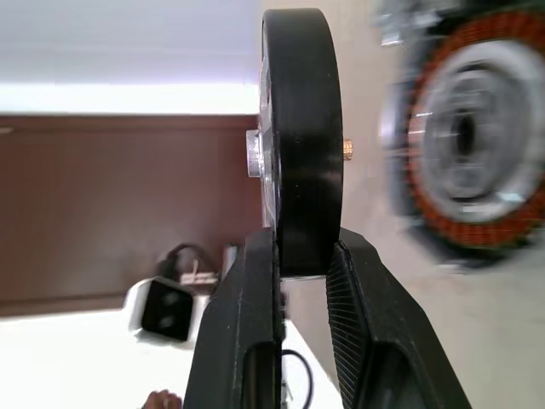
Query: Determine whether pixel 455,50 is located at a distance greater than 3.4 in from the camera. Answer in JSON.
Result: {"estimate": true}
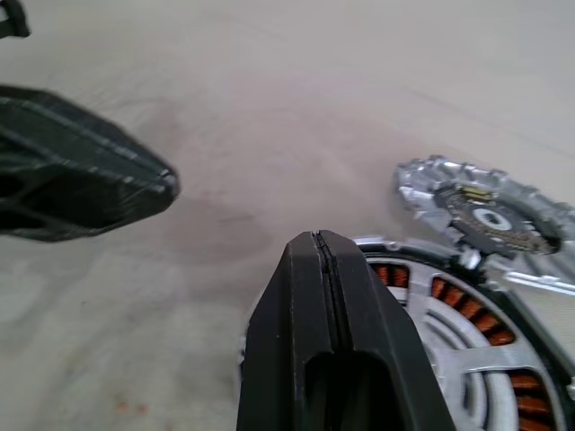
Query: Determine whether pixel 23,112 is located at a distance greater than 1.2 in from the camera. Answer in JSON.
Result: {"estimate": true}
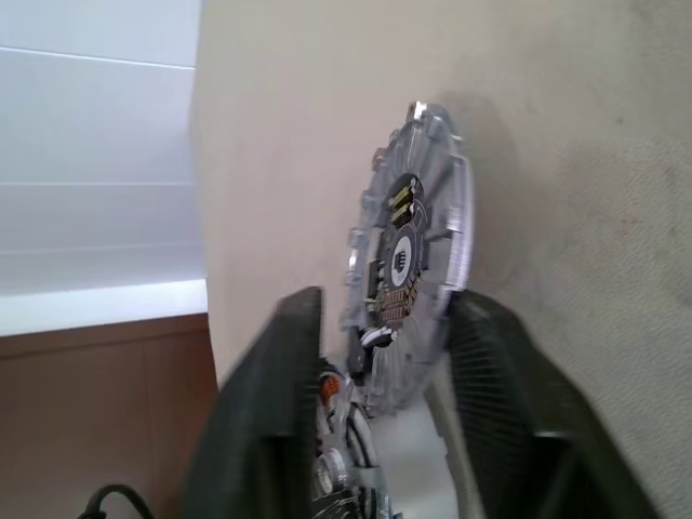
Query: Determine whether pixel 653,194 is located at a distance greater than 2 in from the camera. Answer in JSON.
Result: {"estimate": true}
